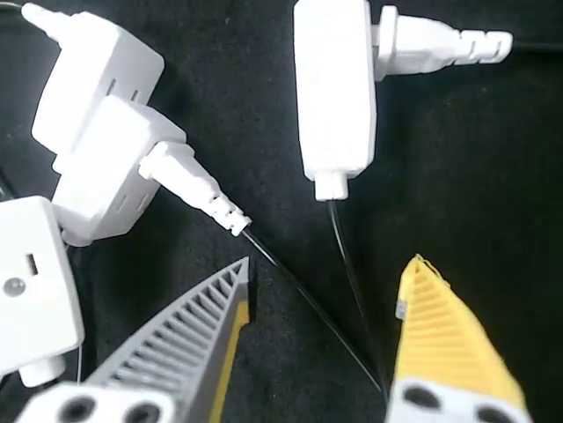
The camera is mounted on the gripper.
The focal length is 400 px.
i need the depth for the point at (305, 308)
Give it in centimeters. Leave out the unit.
13.6

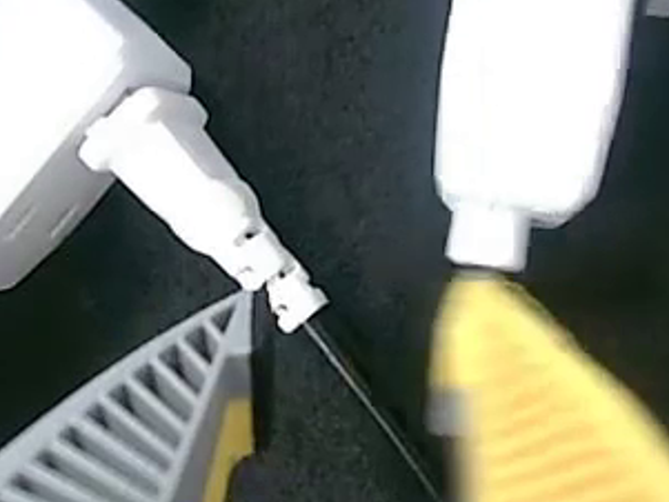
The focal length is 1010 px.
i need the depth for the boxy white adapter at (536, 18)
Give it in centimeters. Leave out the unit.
11.5

